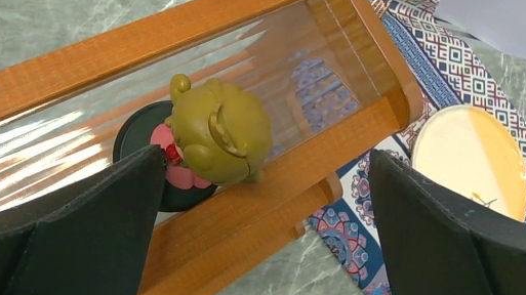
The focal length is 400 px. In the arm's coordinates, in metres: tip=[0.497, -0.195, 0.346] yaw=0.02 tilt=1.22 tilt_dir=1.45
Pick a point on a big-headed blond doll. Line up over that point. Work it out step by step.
Big-headed blond doll: pixel (218, 131)
Where the gripper would land: (266, 156)
Offset right in the picture ≈ -0.022 m
Offset up in the picture ≈ 0.003 m
Picture right, in the arm's axes = (cos(yaw), sin(yaw)) = (cos(0.02), sin(0.02)) = (1.000, 0.020)
Picture up, in the arm's axes = (-sin(yaw), cos(yaw)) = (-0.020, 1.000)
Move = offset right × picture right + offset up × picture up = -0.022 × (1.000, 0.020) + 0.003 × (-0.020, 1.000) = (-0.022, 0.003) m
Goal = tip + move = (0.497, -0.195) + (-0.022, 0.003) = (0.475, -0.192) m
Length of the move = √((-0.022)² + 0.003²) = 0.022 m
Lined up before moving (within 0.02 m)? 0.022 ≥ 0.02, so no
